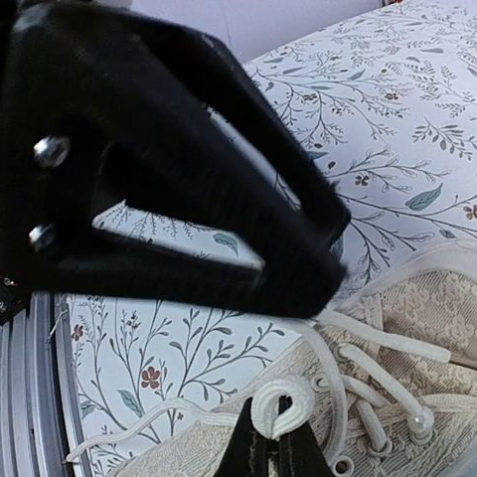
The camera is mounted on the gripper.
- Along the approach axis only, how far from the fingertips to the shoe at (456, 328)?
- The shoe at (456, 328) is 32 millimeters ahead.
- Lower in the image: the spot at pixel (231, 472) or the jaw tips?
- In the image, the spot at pixel (231, 472) appears lower than the jaw tips.
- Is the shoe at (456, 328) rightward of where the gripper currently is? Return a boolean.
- True
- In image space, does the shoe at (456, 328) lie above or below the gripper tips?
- In the picture, the shoe at (456, 328) is above the gripper tips.
